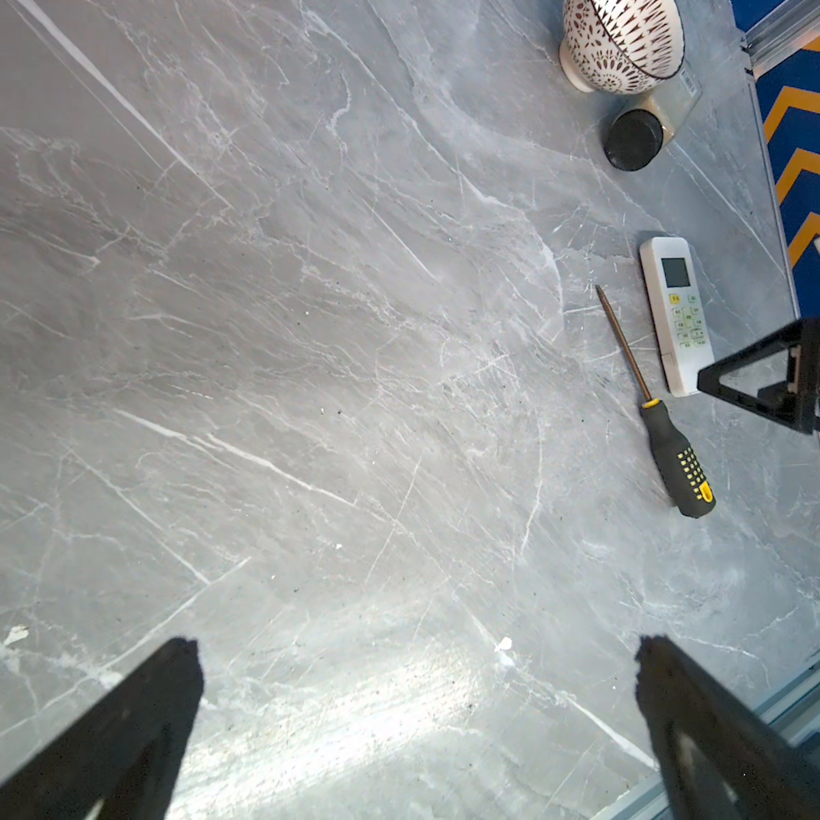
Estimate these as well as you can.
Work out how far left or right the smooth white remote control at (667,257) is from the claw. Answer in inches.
8.8 inches right

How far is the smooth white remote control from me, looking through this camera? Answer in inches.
15.9 inches

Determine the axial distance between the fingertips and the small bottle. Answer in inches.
14.3 inches

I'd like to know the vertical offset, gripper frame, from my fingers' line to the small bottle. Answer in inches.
4.3 inches up

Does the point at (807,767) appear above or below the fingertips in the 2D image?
below

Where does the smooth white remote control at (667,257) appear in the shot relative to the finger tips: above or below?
above

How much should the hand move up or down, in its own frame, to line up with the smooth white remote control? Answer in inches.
0.5 inches up

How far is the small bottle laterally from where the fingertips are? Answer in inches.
7.5 inches right

